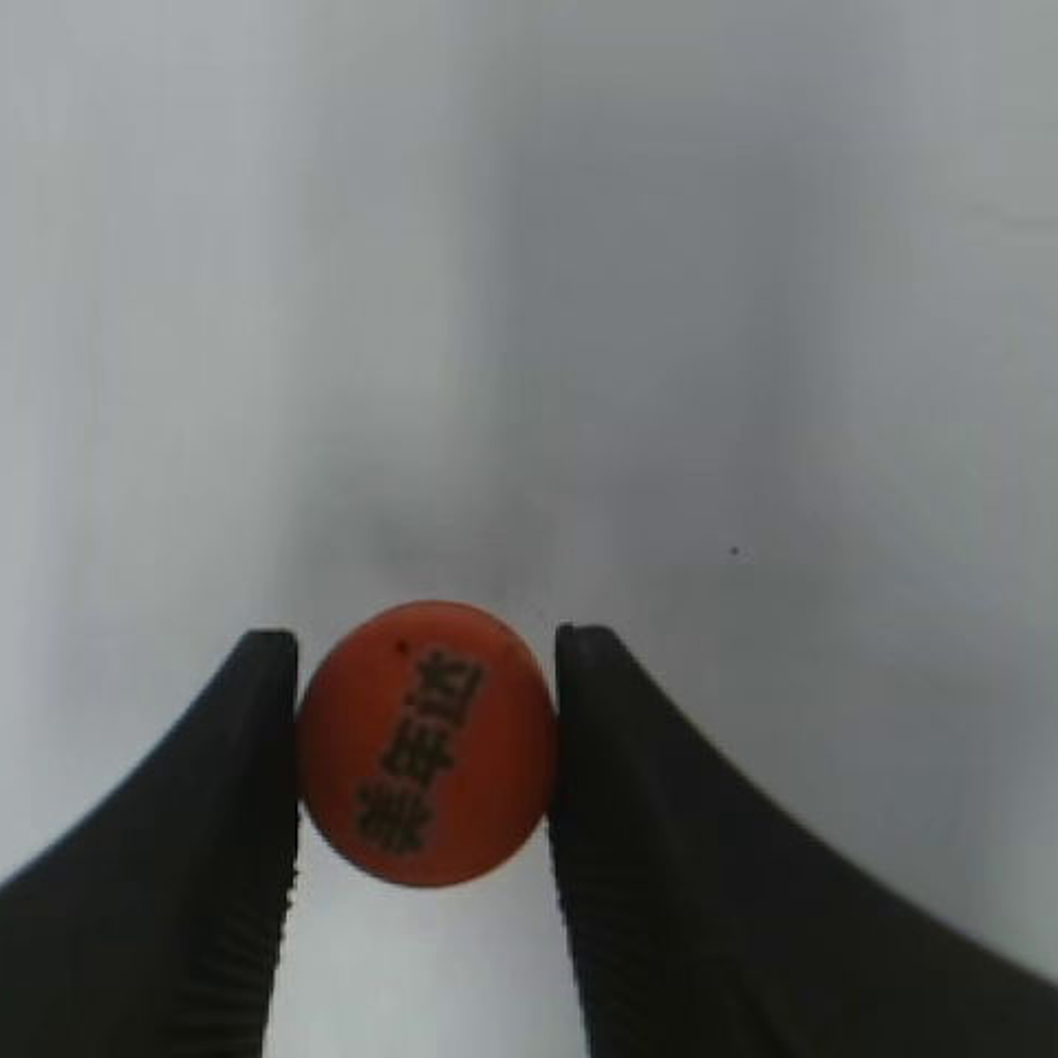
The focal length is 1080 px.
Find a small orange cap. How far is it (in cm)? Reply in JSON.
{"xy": [428, 741], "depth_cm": 10.9}
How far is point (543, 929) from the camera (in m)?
0.15
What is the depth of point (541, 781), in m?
0.11
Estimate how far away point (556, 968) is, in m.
0.15
